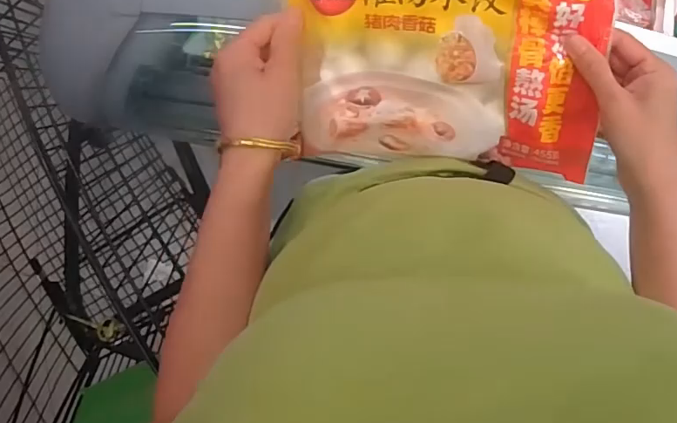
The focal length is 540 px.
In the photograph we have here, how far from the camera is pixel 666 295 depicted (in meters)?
0.32

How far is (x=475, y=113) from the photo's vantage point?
0.38m

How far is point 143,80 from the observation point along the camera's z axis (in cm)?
59.0

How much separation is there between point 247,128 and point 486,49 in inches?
6.77

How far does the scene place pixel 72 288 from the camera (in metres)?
1.03

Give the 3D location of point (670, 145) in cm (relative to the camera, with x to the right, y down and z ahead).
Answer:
(21.9, -4.3, 30.3)

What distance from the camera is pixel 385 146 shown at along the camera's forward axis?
415 mm

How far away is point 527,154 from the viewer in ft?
1.26

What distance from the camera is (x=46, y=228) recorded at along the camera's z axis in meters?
0.97

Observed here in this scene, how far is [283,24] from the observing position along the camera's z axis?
1.220 ft

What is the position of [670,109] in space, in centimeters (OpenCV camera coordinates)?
(22.0, -6.8, 30.3)

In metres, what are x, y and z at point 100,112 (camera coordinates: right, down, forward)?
(-0.250, -0.098, 0.508)

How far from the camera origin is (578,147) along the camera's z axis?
375 mm
